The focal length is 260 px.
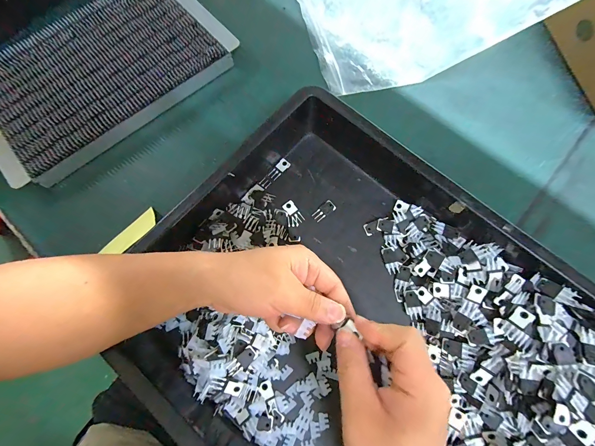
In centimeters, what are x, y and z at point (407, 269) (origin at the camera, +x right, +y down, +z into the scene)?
(13.9, 5.9, 33.2)

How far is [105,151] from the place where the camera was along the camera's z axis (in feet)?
1.27

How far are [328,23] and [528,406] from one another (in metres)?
0.59

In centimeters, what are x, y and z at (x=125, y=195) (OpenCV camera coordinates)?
(-26.4, -4.2, 40.4)

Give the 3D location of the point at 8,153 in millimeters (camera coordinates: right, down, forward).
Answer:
(-392, -94, 357)

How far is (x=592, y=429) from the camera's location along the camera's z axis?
0.757 feet

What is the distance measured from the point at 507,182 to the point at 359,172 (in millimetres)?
219

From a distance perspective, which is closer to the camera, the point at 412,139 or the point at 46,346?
the point at 46,346

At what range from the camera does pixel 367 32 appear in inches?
17.98

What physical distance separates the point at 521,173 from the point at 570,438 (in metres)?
0.32

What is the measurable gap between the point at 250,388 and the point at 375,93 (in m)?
0.45

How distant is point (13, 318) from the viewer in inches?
7.44

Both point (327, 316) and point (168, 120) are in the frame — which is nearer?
point (327, 316)

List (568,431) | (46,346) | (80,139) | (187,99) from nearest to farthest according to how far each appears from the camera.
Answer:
(46,346) → (568,431) → (80,139) → (187,99)

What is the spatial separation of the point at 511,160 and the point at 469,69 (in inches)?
6.72

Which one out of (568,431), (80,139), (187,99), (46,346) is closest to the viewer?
(46,346)

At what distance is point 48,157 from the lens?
0.35m

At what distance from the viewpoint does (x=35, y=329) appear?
19.2cm

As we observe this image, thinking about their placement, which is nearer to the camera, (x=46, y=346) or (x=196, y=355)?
(x=46, y=346)

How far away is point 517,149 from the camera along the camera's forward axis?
0.40 metres

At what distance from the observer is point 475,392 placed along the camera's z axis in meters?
0.28

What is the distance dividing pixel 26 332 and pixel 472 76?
626mm

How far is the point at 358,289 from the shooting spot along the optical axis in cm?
34.3
